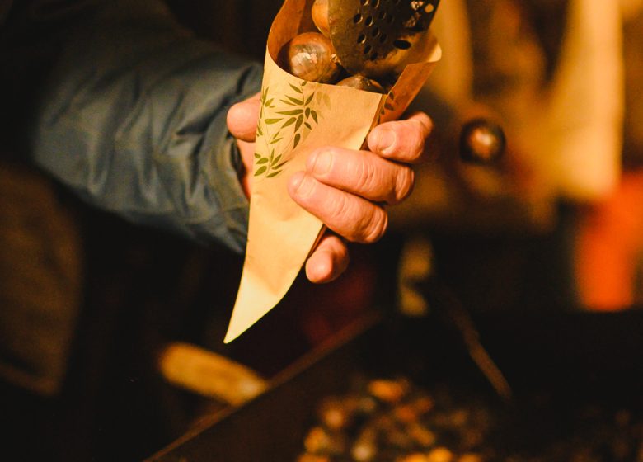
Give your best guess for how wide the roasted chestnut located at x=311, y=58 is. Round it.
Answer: 0.03 m
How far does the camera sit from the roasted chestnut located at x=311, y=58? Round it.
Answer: 0.42 m
